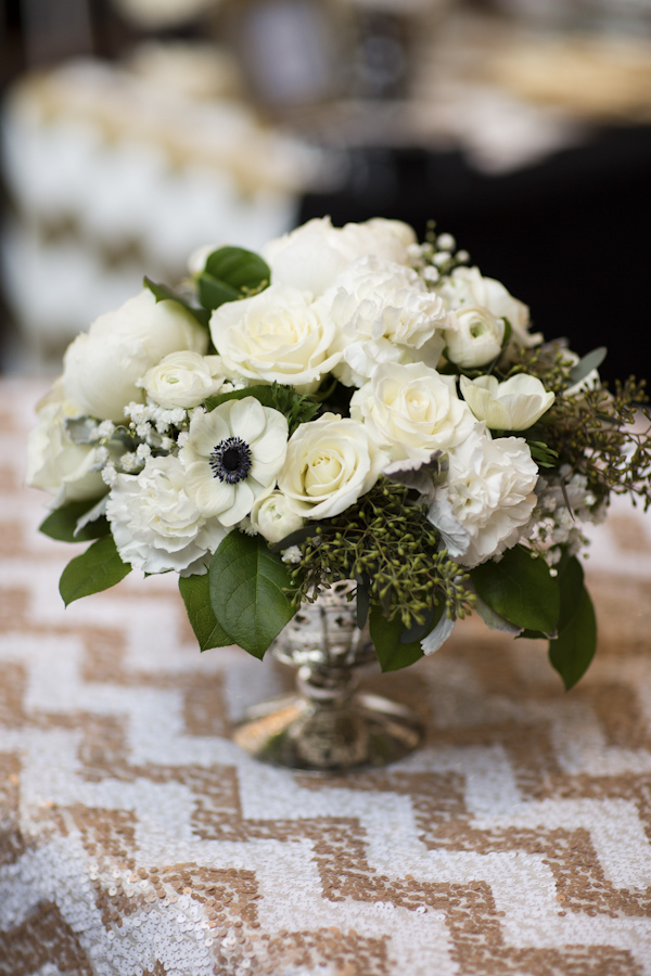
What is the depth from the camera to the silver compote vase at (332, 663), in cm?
154.7
